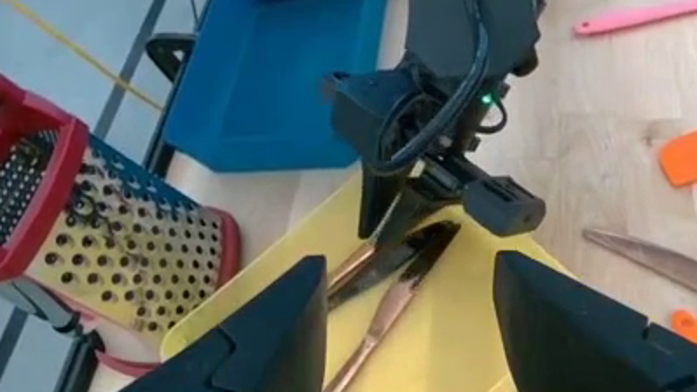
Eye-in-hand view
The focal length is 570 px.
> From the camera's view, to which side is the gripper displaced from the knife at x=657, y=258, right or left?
left
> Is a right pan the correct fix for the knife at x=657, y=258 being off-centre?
yes
